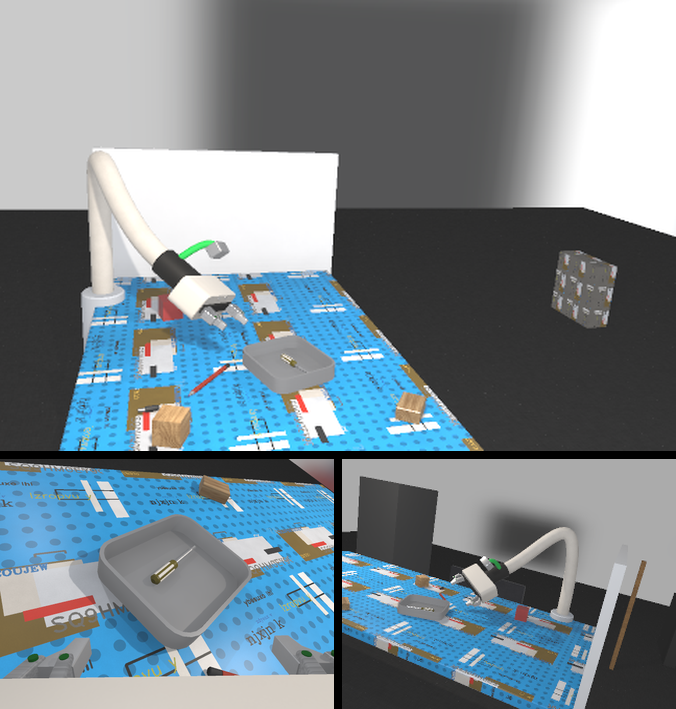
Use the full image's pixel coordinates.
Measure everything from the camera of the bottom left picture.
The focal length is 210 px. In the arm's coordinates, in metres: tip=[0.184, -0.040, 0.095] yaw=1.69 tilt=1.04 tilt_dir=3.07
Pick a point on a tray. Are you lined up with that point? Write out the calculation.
Tray: pixel (180, 588)
Where the gripper would land if lowered vertically: (154, 673)
Offset right in the picture ≈ 0.026 m
Offset up in the picture ≈ 0.090 m
Picture right, in the arm's axes = (cos(yaw), sin(yaw)) = (cos(1.69), sin(1.69)) = (-0.119, 0.993)
Picture up, in the arm's axes = (-sin(yaw), cos(yaw)) = (-0.993, -0.119)
Move = offset right × picture right + offset up × picture up = 0.026 × (-0.119, 0.993) + 0.090 × (-0.993, -0.119) = (-0.092, 0.015) m
Goal = tip + move = (0.184, -0.040) + (-0.092, 0.015) = (0.092, -0.025) m
Length of the move = √((-0.092)² + 0.015²) = 0.093 m
Lined up (within 0.02 m)? 0.093 ≥ 0.02, so no
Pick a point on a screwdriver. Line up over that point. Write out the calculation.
Screwdriver: pixel (168, 568)
Where the gripper would land if lowered vertically: (154, 673)
Offset right in the picture ≈ 0.008 m
Offset up in the picture ≈ 0.104 m
Picture right, in the arm's axes = (cos(yaw), sin(yaw)) = (cos(1.69), sin(1.69)) = (-0.119, 0.993)
Picture up, in the arm's axes = (-sin(yaw), cos(yaw)) = (-0.993, -0.119)
Move = offset right × picture right + offset up × picture up = 0.008 × (-0.119, 0.993) + 0.104 × (-0.993, -0.119) = (-0.104, -0.004) m
Goal = tip + move = (0.184, -0.040) + (-0.104, -0.004) = (0.080, -0.044) m
Length of the move = √((-0.104)² + (-0.004)²) = 0.104 m
Lined up already (within 0.02 m)? 0.104 ≥ 0.02, so no
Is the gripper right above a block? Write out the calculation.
Block: pixel (214, 489)
Where the gripper would land if lowered vertically: (154, 673)
Offset right in the picture ≈ 0.096 m
Offset up in the picture ≈ 0.316 m
Picture right, in the arm's axes = (cos(yaw), sin(yaw)) = (cos(1.69), sin(1.69)) = (-0.119, 0.993)
Picture up, in the arm's axes = (-sin(yaw), cos(yaw)) = (-0.993, -0.119)
Move = offset right × picture right + offset up × picture up = 0.096 × (-0.119, 0.993) + 0.316 × (-0.993, -0.119) = (-0.325, 0.058) m
Goal = tip + move = (0.184, -0.040) + (-0.325, 0.058) = (-0.141, 0.018) m
Length of the move = √((-0.325)² + 0.058²) = 0.330 m
Lined up (within 0.02 m)? 0.330 ≥ 0.02, so no
